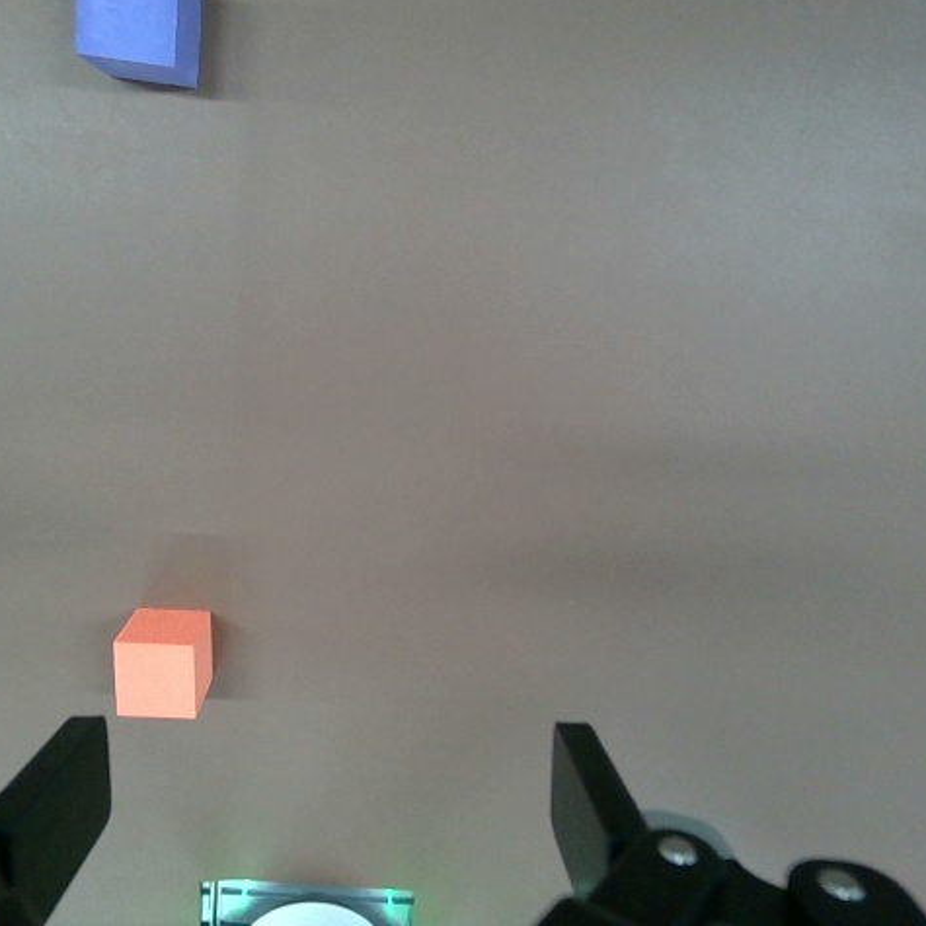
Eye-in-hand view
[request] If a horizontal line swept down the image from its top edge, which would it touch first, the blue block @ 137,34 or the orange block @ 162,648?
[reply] The blue block
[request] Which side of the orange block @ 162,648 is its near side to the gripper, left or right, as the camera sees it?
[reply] Right
